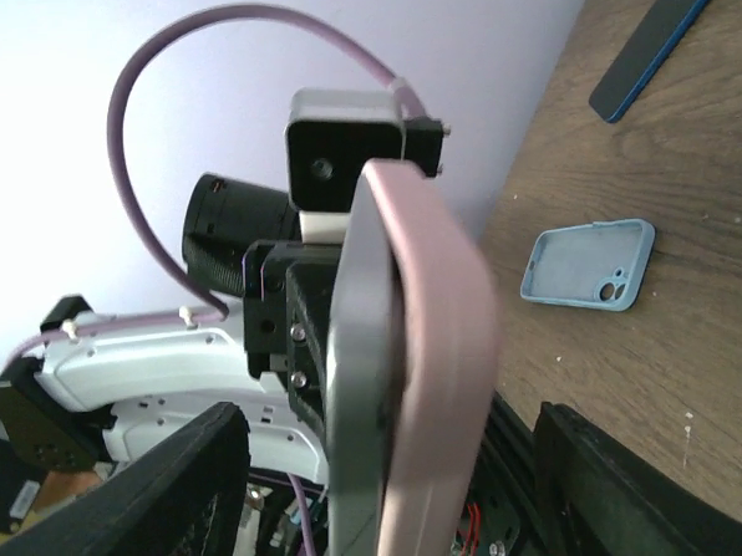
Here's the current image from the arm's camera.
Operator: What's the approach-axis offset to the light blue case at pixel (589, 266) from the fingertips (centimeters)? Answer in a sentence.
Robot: Along where the gripper points, the separation between its tips and the light blue case at pixel (589, 266) is 31.6 cm.
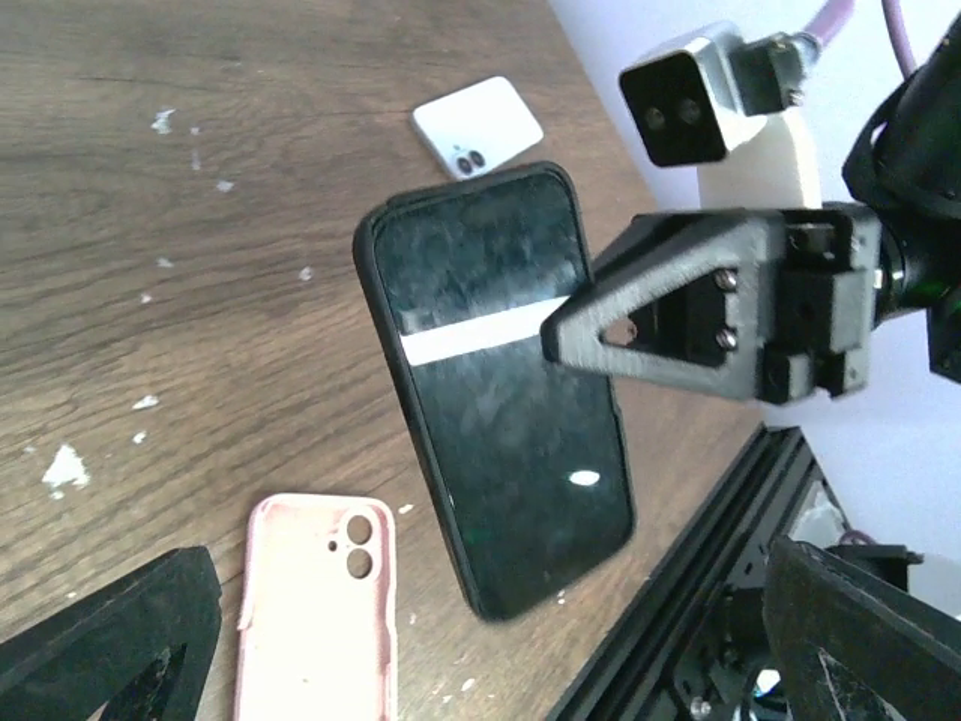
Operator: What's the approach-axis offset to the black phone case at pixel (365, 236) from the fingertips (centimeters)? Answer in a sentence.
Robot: Along where the gripper points, the separation between its tips and the black phone case at pixel (365, 236) is 8.9 cm.
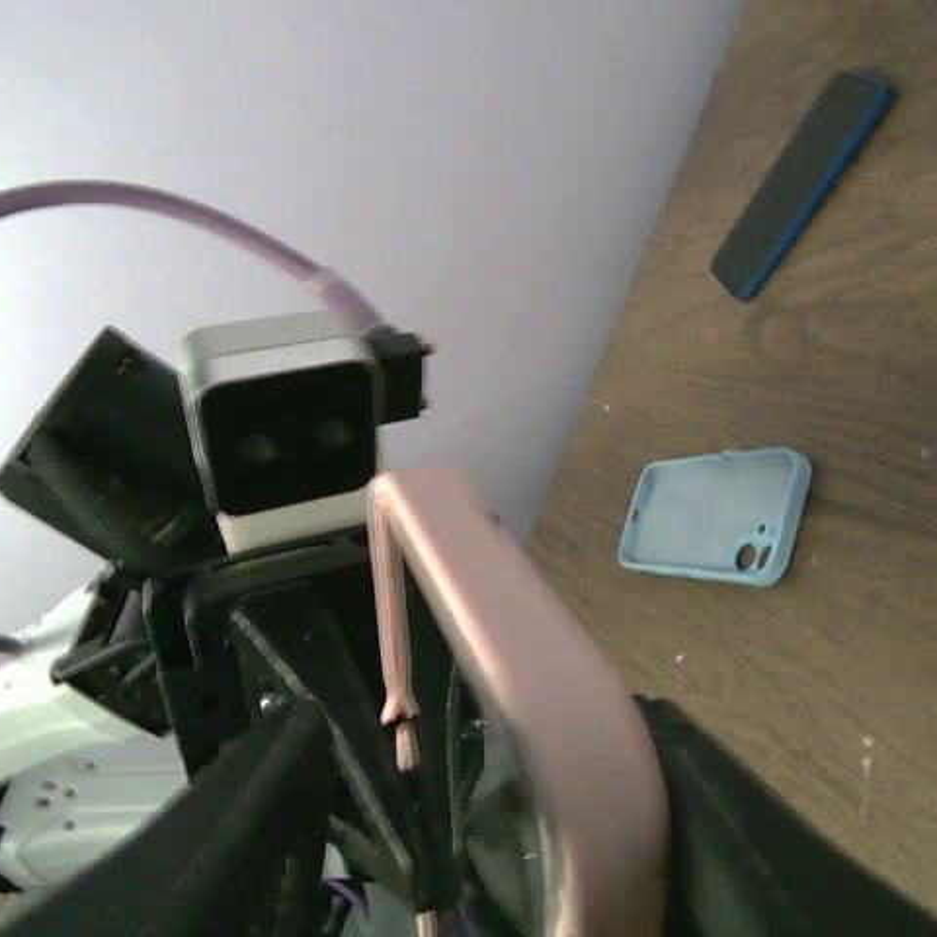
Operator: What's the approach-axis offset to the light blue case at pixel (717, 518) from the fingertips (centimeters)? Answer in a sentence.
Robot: Along where the gripper points, the separation between its tips and the light blue case at pixel (717, 518) is 33.0 cm.
